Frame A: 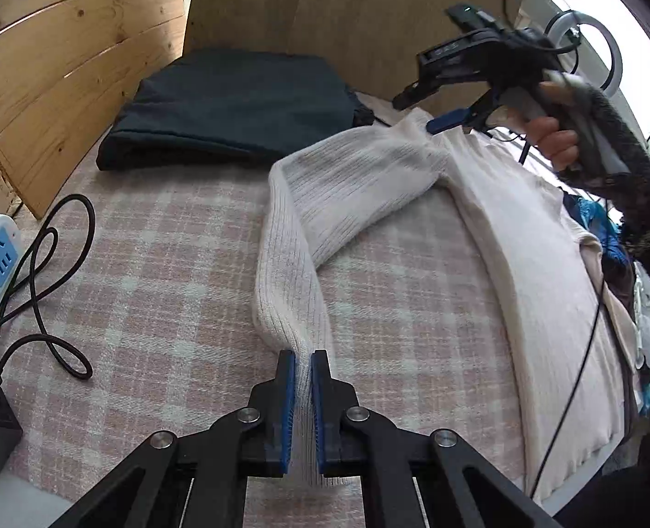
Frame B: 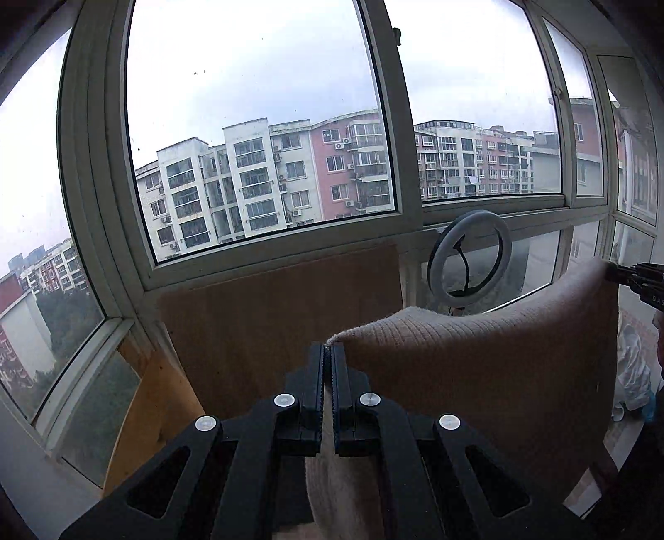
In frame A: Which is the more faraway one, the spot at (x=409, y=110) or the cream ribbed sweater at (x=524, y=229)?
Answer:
Looks like the spot at (x=409, y=110).
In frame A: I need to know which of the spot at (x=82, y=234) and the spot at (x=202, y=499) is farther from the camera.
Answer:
The more distant is the spot at (x=82, y=234).
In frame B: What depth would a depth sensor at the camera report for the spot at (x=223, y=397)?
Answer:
Approximately 53.5 centimetres.
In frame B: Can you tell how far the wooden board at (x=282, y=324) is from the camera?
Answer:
Estimated at 52.1 centimetres.
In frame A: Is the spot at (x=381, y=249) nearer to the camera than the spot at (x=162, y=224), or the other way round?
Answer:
Looks like the spot at (x=162, y=224).
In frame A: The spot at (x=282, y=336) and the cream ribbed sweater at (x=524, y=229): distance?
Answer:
About 39.6 centimetres apart.
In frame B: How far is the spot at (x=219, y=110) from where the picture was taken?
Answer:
Approximately 38.7 centimetres.
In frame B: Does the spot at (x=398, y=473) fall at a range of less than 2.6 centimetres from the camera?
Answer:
no
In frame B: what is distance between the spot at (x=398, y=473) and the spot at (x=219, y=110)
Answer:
I get 55.8 centimetres.
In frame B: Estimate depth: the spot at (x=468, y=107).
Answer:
Depth: 48.6 centimetres.
